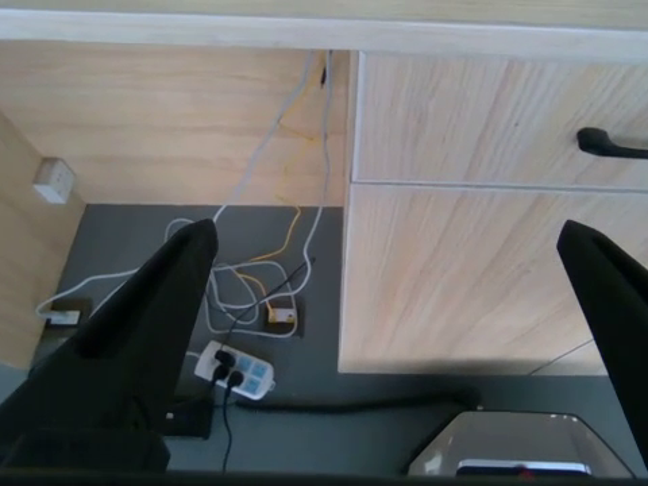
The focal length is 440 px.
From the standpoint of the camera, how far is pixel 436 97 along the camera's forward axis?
0.941 feet

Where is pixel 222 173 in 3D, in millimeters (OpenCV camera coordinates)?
(-233, -163, 1080)

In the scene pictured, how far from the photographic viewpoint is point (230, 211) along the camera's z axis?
1185 mm

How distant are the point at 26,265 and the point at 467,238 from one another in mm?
967

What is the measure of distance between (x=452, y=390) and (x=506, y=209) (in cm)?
72.0

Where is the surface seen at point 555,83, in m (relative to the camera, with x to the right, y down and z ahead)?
(0.145, -0.100, 0.271)

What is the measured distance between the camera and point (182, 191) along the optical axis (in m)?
1.146

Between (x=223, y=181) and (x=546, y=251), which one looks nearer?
(x=546, y=251)

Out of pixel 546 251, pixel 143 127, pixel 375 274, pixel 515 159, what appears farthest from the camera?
pixel 143 127

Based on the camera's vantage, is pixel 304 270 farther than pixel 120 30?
Yes

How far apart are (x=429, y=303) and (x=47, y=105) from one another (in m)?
0.830

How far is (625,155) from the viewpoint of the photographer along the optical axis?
0.993 feet

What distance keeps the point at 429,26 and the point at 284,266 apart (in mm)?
911

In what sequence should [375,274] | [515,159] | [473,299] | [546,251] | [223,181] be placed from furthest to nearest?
[223,181]
[473,299]
[375,274]
[546,251]
[515,159]

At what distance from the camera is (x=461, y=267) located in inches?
19.82

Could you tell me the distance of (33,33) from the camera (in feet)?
0.856

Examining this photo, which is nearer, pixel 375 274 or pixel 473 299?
pixel 375 274

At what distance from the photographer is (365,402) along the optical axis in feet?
3.261

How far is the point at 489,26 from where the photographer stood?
23.9cm

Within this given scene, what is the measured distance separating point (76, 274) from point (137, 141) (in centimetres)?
36.8

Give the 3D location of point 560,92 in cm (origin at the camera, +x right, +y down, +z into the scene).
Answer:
(15.2, -9.6, 27.7)

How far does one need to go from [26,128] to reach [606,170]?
106.6cm

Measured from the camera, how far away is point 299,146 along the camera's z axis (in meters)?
0.988
